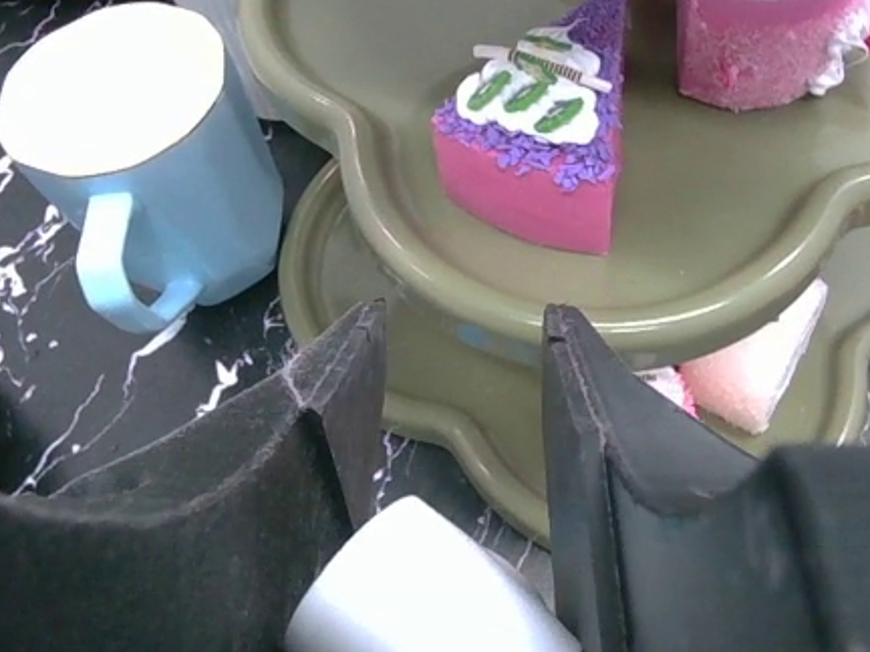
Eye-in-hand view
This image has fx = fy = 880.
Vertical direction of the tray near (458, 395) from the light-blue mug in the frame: down
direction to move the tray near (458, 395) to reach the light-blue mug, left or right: left
